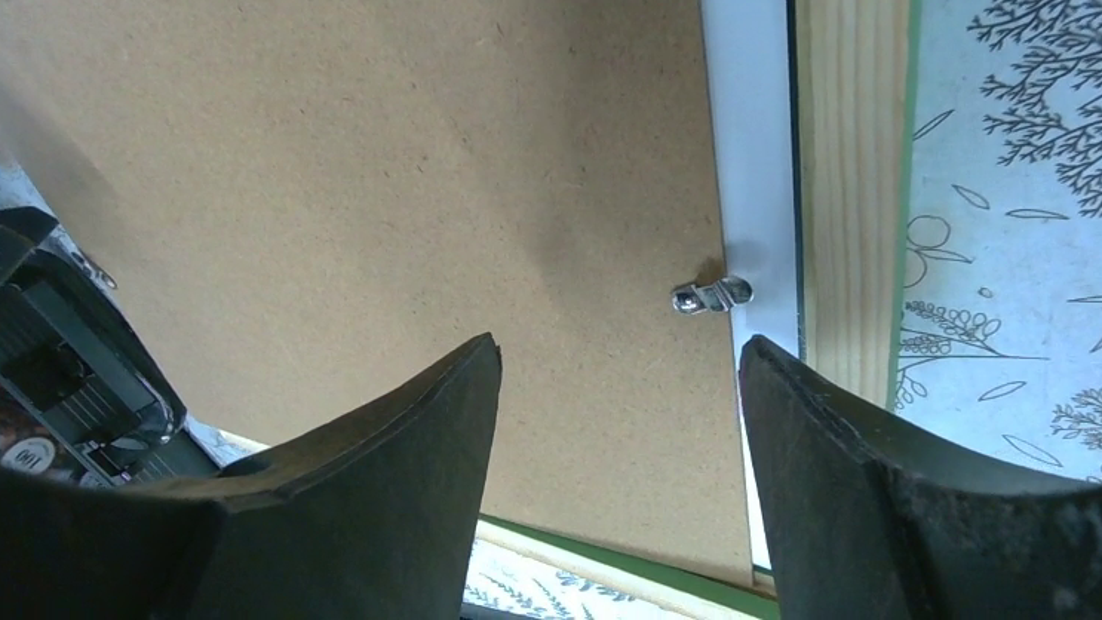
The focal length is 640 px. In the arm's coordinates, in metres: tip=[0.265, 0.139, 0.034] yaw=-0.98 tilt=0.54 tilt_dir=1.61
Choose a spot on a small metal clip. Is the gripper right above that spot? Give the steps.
Small metal clip: pixel (696, 297)
Spot straight below the gripper: (654, 302)
Gap right in the picture ≈ 0.012 m
Gap up in the picture ≈ 0.007 m
Picture right, in the arm's axes = (cos(yaw), sin(yaw)) = (cos(-0.98), sin(-0.98)) = (0.557, -0.830)
Picture up, in the arm's axes = (-sin(yaw), cos(yaw)) = (0.830, 0.557)
Move = gap right × picture right + gap up × picture up = 0.012 × (0.557, -0.830) + 0.007 × (0.830, 0.557) = (0.012, -0.006) m
Goal = tip + move = (0.265, 0.139) + (0.012, -0.006) = (0.277, 0.133) m
Length of the move = √(0.012² + (-0.006)²) = 0.013 m
Lined up (within 0.02 m)? 0.013 < 0.02, so yes
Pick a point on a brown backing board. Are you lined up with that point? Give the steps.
Brown backing board: pixel (346, 114)
Spot straight below the gripper: (654, 302)
Gap right in the picture ≈ -0.089 m
Gap up in the picture ≈ 0.037 m
Picture right, in the arm's axes = (cos(yaw), sin(yaw)) = (cos(-0.98), sin(-0.98)) = (0.557, -0.830)
Picture up, in the arm's axes = (-sin(yaw), cos(yaw)) = (0.830, 0.557)
Move = gap right × picture right + gap up × picture up = -0.089 × (0.557, -0.830) + 0.037 × (0.830, 0.557) = (-0.019, 0.094) m
Goal = tip + move = (0.265, 0.139) + (-0.019, 0.094) = (0.246, 0.233) m
Length of the move = √((-0.019)² + 0.094²) = 0.096 m
Lined up (within 0.02 m)? 0.096 ≥ 0.02, so no
